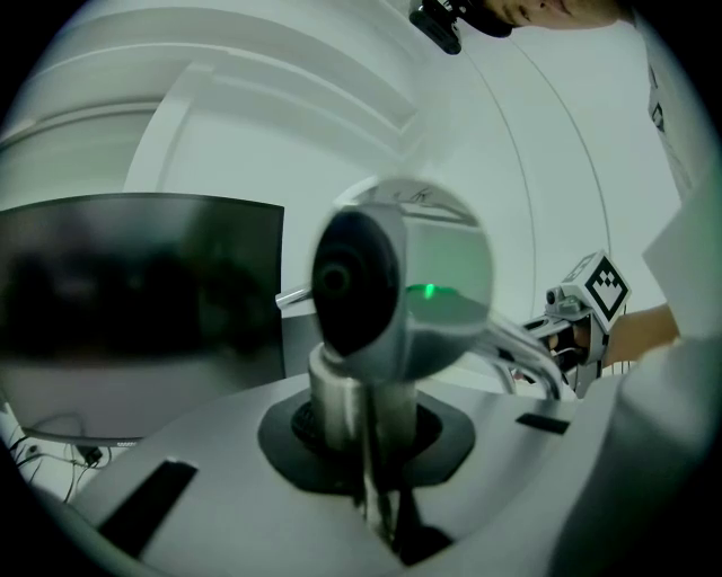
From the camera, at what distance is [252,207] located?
0.20 metres

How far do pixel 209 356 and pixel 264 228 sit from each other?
0.639ft

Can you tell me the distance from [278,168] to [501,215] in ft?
2.69

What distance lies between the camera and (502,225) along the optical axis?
550 millimetres

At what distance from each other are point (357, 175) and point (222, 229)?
558 millimetres

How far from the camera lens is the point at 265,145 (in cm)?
36.1

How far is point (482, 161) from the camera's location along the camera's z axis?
556 millimetres

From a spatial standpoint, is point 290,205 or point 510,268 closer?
point 290,205

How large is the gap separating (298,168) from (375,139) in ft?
1.49

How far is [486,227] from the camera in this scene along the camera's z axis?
0.59 meters

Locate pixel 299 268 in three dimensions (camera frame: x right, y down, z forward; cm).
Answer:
(-17.5, -5.1, 46.0)

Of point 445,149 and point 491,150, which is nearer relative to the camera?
point 491,150

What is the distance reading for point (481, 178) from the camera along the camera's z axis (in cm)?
57.7

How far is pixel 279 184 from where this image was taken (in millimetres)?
403

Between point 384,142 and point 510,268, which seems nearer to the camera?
point 510,268

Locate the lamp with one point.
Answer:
(396,295)

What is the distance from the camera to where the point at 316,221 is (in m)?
0.49

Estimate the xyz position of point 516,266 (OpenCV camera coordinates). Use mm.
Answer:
(600, -79, 527)
